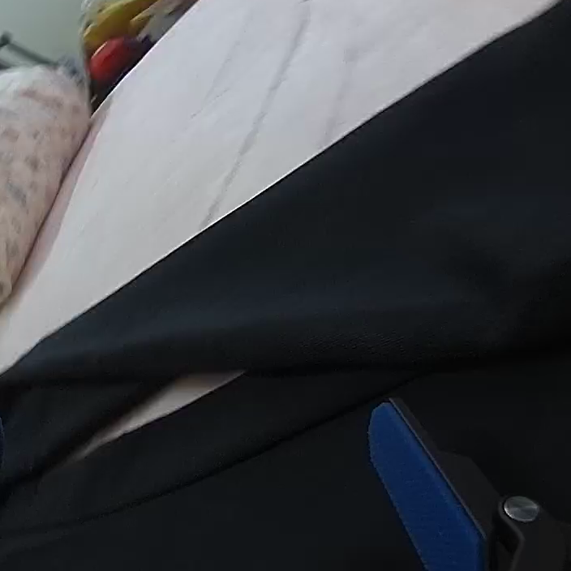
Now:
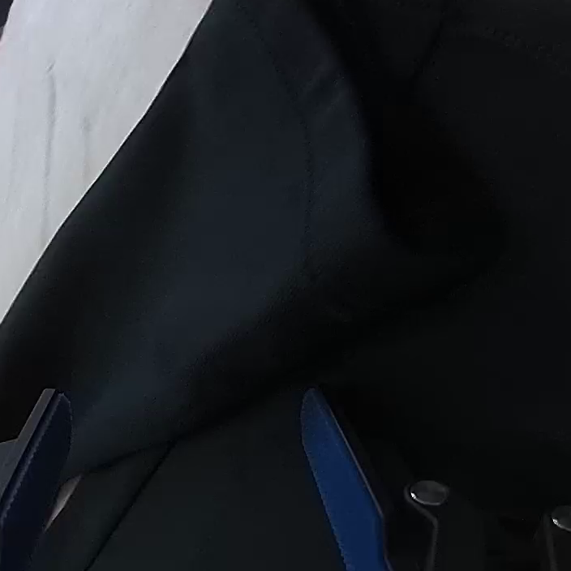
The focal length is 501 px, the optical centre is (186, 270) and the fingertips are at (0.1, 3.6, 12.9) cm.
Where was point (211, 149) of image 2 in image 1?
[561, 100]
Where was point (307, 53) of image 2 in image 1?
out of view
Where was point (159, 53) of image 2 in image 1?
[478, 16]
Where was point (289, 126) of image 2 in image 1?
out of view
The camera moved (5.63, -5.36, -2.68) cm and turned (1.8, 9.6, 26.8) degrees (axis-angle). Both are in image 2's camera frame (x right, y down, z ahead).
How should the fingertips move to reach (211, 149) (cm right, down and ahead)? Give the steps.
In image 1: (561, 100)
Lens distortion: too large to triangulate
Depth by eye ≈ 16.0 cm
Right of the camera = (x - centre x) · depth / focal length = (211 - 186) · 16.0 / 501 = 0.8 cm
Down from the camera = (y - centre y) · depth / focal length = (149 - 270) · 16.0 / 501 = -3.9 cm
From the fingertips = (right, down, depth) - fingertips = (0.8, -3.9, 16.0) - (0.1, 3.6, 12.9) = (0.7, -7.5, 3.1) cm
Between the fingers? no
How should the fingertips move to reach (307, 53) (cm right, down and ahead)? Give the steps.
In image 1: out of view, so can't triangulate
Depth by eye ≈ 12.0 cm
Right of the camera ≈ 3.2 cm
Down from the camera ≈ -5.7 cm
From the fingertips = (right, down, depth) - fingertips = (3.2, -5.7, 12.0) - (0.1, 3.6, 12.9) = (3.1, -9.3, -0.9) cm
Between the fingers? no
